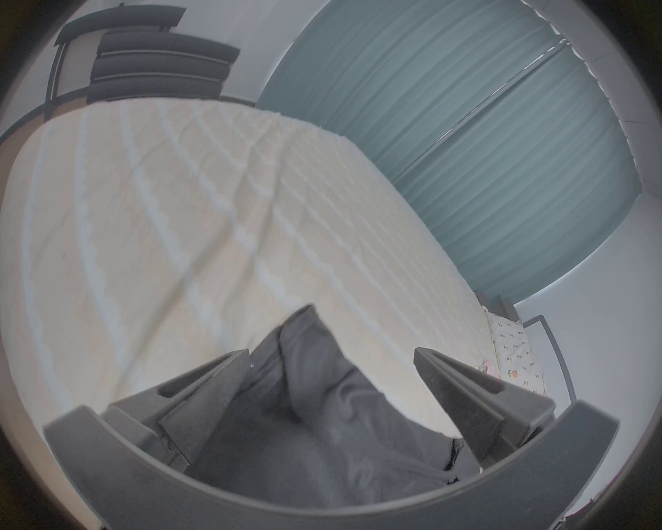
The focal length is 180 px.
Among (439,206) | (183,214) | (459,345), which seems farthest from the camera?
(439,206)

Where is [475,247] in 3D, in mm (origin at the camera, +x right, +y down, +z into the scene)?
(1246, -153, 1261)

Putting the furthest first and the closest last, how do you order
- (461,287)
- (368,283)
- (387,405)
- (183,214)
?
(461,287) > (368,283) > (387,405) > (183,214)

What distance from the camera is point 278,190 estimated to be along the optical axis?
287 mm

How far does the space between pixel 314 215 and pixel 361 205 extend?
8.83 inches

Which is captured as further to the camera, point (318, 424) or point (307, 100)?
point (307, 100)

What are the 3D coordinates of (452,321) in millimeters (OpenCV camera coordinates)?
(407, 188, 510)

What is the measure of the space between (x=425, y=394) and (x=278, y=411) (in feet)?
0.913

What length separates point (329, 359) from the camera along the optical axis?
0.553ft

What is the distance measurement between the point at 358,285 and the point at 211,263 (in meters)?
0.215

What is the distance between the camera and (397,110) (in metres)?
1.093

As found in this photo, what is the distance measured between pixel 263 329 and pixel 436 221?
1573 mm

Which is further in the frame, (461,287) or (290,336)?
(461,287)

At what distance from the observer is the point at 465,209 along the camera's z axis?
3.894ft

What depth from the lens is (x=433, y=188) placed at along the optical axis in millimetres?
1239

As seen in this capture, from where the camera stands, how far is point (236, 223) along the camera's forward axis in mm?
199

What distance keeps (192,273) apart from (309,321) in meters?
0.124

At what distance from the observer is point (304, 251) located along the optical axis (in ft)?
0.832

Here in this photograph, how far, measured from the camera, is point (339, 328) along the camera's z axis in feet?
0.735

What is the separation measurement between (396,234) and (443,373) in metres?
0.543

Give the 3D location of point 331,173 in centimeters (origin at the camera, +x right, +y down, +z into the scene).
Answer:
(0.6, -27.1, 49.7)

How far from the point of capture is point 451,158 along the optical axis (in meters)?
1.076

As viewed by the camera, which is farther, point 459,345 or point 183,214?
point 459,345
